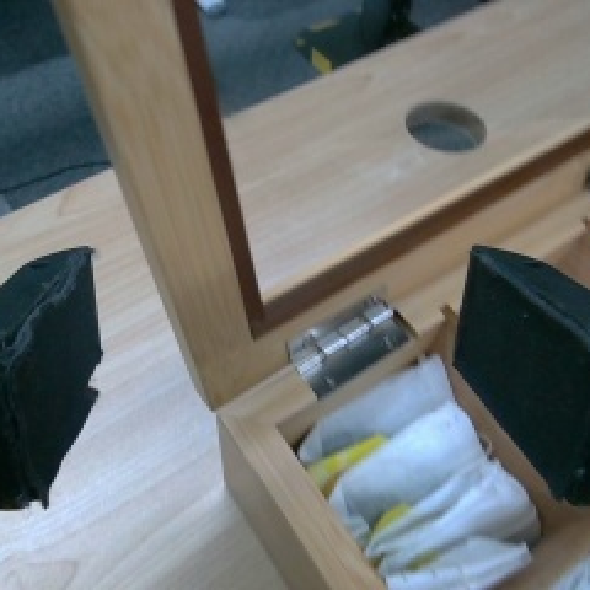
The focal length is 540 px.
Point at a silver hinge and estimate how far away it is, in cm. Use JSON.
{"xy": [350, 340], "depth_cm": 16.5}
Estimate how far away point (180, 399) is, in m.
0.233
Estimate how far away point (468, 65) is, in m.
0.373
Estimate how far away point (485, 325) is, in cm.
7.8
